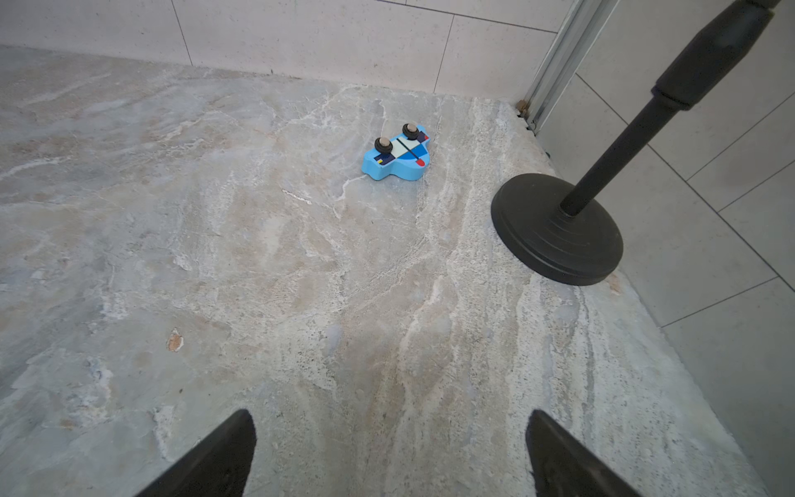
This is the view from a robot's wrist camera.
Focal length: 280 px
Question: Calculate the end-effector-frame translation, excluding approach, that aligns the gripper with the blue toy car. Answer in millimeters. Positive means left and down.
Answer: (-11, -56)

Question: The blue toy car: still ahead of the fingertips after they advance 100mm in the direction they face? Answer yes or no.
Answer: yes

